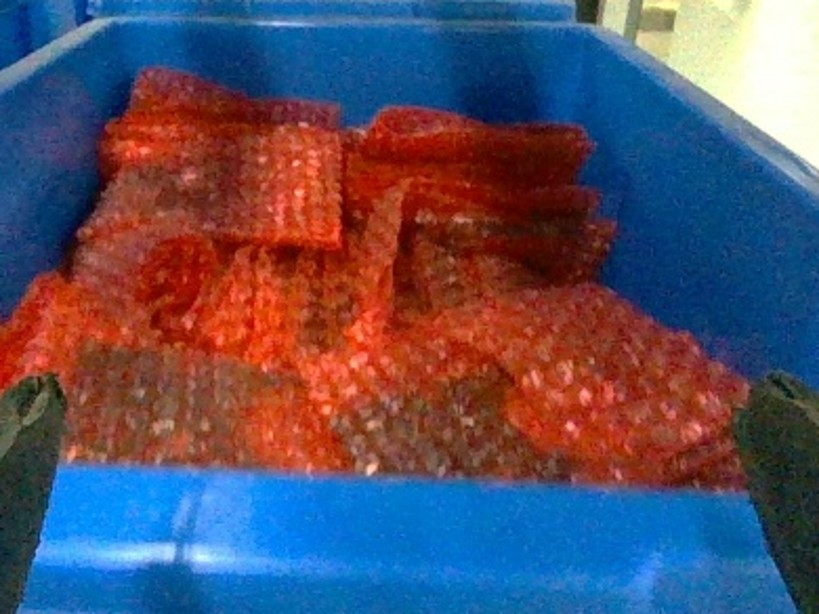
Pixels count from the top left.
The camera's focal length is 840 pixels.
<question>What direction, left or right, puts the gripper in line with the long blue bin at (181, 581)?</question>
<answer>Left, that's it.</answer>
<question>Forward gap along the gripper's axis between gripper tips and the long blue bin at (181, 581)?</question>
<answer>Estimated 0.006 m.</answer>
